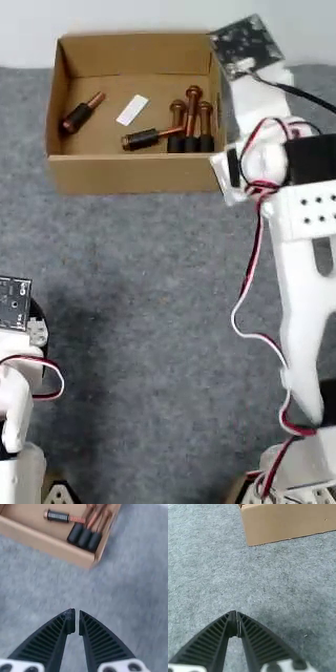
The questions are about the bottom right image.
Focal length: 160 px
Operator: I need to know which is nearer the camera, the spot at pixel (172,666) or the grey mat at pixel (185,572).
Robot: the spot at pixel (172,666)
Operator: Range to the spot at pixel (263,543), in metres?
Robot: 0.263 metres
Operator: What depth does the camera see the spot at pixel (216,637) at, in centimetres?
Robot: 10.0 centimetres
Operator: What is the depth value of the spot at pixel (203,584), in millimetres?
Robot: 234 millimetres
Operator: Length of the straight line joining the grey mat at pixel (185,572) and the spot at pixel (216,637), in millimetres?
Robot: 182 millimetres
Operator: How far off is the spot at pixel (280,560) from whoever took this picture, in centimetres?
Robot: 24.2 centimetres
